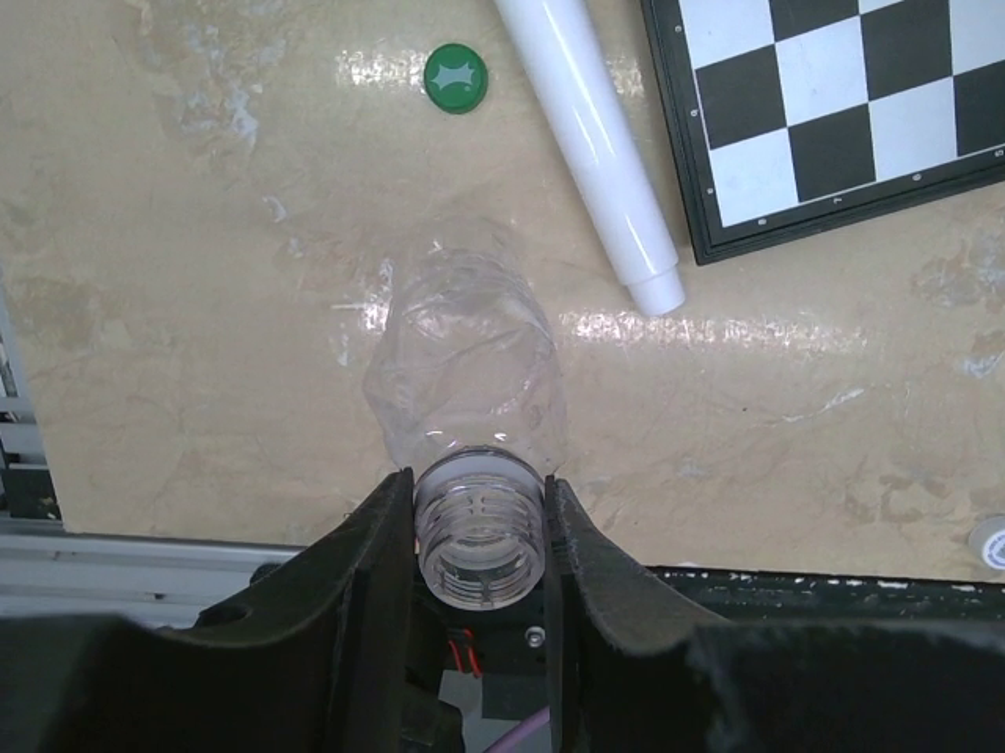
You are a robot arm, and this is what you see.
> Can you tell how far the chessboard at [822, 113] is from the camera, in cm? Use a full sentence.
The distance between the lens and the chessboard at [822, 113] is 27.2 centimeters.
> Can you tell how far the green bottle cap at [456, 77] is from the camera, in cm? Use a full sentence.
The distance between the lens and the green bottle cap at [456, 77] is 28.4 centimeters.
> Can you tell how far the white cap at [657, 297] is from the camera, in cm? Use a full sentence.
The distance between the lens and the white cap at [657, 297] is 29.8 centimeters.
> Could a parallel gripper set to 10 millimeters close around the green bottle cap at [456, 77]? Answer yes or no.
no
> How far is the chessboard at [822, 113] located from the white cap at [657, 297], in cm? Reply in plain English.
Straight-line distance, the chessboard at [822, 113] to the white cap at [657, 297]: 10.8 centimeters.
